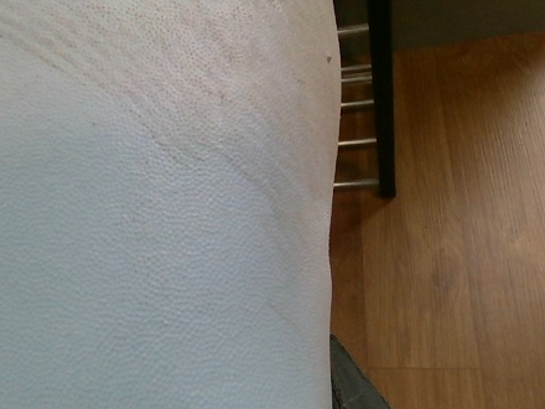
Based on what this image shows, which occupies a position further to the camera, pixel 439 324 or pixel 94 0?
pixel 439 324

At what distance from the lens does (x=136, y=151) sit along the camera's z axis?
6.7 cm

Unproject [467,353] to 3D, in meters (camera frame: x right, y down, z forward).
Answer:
(0.193, 0.148, 0.479)

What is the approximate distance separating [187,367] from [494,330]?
0.497 metres

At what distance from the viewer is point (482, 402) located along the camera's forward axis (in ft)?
1.492

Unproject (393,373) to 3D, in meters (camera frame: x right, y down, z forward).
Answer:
(0.121, 0.169, 0.482)

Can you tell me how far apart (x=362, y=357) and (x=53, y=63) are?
476mm

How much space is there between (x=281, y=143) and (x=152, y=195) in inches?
0.80

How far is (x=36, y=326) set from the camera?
0.059 metres

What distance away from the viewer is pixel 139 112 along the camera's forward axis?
6.9 centimetres

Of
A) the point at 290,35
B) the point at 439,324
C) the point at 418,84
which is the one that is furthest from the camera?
the point at 418,84

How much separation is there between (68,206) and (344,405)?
0.156 ft

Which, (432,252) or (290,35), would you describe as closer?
(290,35)

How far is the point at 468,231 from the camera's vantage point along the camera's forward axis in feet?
1.775

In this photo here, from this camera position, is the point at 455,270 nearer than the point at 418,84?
Yes

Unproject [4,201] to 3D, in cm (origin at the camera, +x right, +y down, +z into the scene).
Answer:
(-3.5, 0.0, 6.4)

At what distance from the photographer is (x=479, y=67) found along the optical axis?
25.76 inches

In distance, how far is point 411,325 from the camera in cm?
50.4

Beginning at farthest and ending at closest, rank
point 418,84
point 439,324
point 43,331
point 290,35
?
point 418,84, point 439,324, point 290,35, point 43,331

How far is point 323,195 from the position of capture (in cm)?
7.9

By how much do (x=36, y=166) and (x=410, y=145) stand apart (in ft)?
1.931

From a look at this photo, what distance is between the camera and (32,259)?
62mm

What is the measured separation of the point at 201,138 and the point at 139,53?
0.016 m
